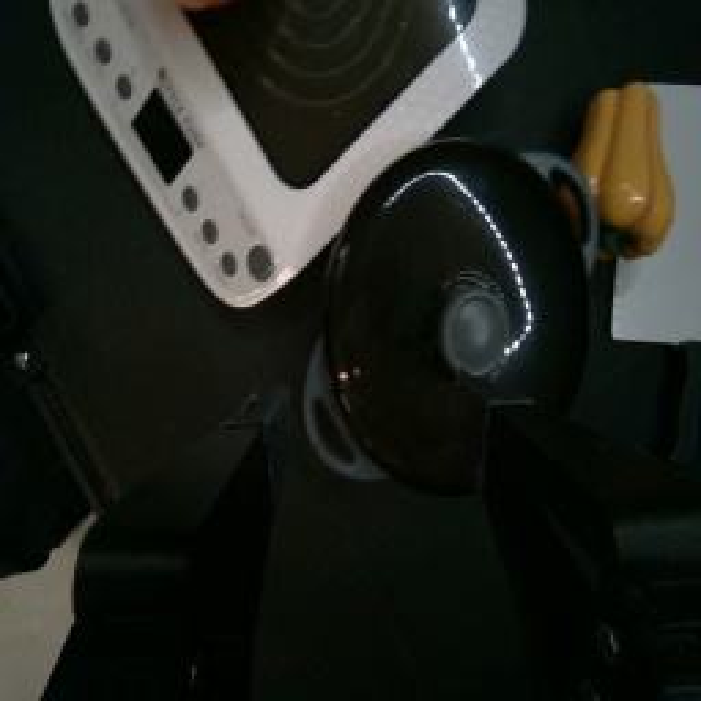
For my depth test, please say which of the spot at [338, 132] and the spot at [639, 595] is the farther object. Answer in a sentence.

Of the pair the spot at [338, 132] and the spot at [639, 595], the one farther out is the spot at [338, 132].

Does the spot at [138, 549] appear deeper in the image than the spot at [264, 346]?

Nope.

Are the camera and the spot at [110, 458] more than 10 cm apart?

Yep.

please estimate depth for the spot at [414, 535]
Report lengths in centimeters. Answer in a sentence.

The estimated depth of the spot at [414, 535] from the camera is 24.6 cm.

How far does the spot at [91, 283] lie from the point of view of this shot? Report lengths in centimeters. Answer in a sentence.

In camera coordinates, the spot at [91, 283] has a depth of 23.2 cm.

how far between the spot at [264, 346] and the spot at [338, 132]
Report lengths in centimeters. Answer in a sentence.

Measured point to point, the spot at [264, 346] and the spot at [338, 132] are 9.3 cm apart.

